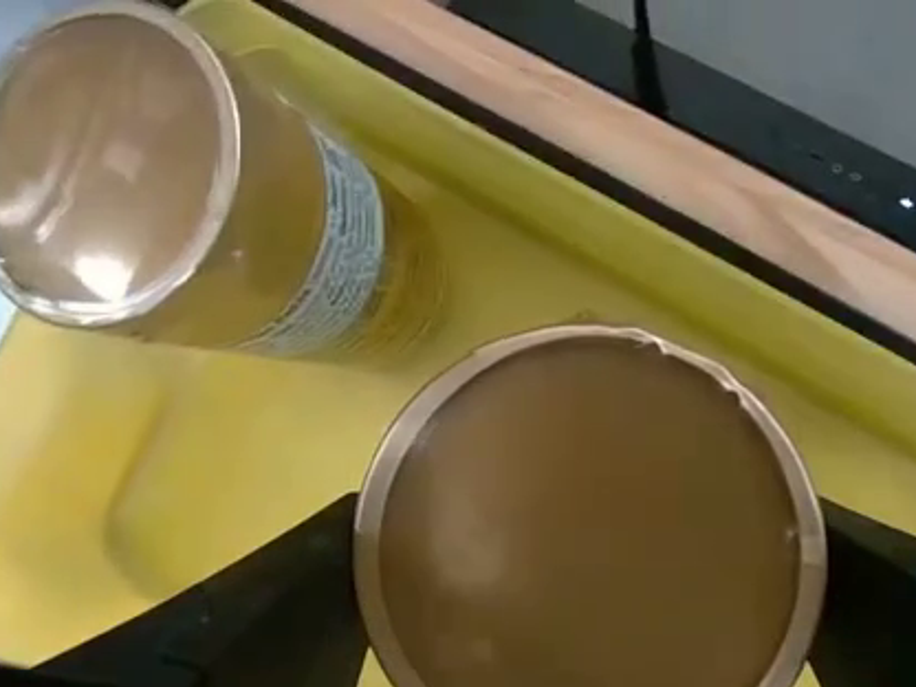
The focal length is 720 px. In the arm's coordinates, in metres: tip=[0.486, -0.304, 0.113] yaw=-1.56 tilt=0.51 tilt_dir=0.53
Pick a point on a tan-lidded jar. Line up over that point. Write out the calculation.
Tan-lidded jar: at (589, 547)
Where the gripper would land: (589, 521)
Gap right in the picture: about 0.003 m
Gap up in the picture: about -0.001 m
Picture right, in the arm's axes = (cos(yaw), sin(yaw)) = (cos(-1.56), sin(-1.56)) = (0.011, -1.000)
Picture up, in the arm's axes = (-sin(yaw), cos(yaw)) = (1.000, 0.011)
Move = gap right * picture right + gap up * picture up = 0.003 * (0.011, -1.000) + (-0.001) * (1.000, 0.011) = (-0.001, -0.003) m
Target = tip + move = (0.486, -0.304) + (-0.001, -0.003) = (0.485, -0.307) m
Length of the move = sqrt((-0.001)^2 + (-0.003)^2) = 0.003 m
Lined up already (within 0.02 m)? 0.003 < 0.02, so yes
